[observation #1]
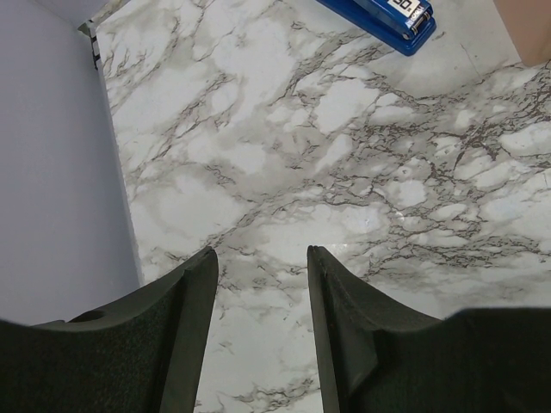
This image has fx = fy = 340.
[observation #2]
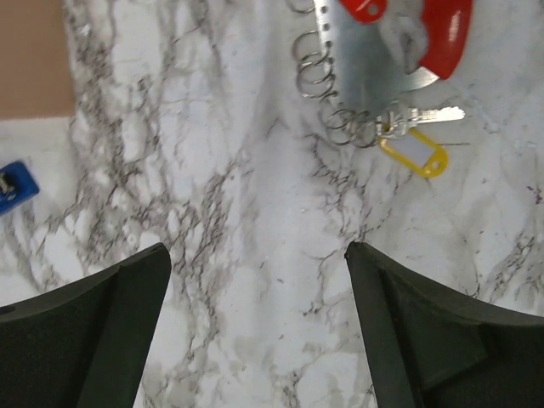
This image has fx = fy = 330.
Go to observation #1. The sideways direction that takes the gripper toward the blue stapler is right.
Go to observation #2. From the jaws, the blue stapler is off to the left as seen in the photo.
